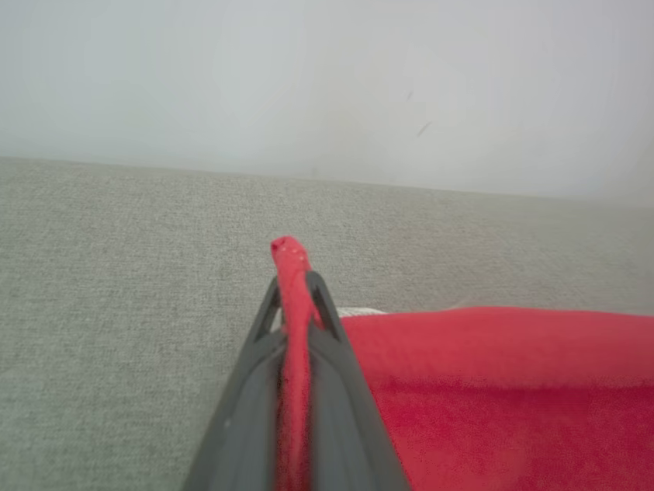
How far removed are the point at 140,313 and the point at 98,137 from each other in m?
0.30

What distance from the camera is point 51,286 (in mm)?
150

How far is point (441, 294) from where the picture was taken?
21.5 centimetres

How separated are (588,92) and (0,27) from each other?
606 mm

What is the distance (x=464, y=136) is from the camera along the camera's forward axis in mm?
472

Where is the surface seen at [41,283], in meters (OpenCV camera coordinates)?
(-0.123, 0.016, 0.150)

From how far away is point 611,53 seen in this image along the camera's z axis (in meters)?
0.45

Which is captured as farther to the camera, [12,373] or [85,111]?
[85,111]

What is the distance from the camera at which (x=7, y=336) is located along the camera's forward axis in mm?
127

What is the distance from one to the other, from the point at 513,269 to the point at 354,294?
12.5 centimetres

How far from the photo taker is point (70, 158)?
1.218 ft

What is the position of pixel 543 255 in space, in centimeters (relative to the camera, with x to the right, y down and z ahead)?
(15.7, 0.8, 28.8)

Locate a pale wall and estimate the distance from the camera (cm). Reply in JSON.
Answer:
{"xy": [290, 70], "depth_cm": 37.7}

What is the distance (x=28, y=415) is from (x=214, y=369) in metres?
0.06

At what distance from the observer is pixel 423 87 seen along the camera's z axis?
0.42 meters

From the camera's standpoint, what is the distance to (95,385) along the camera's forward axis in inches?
4.83

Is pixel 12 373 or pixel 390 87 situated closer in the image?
pixel 12 373
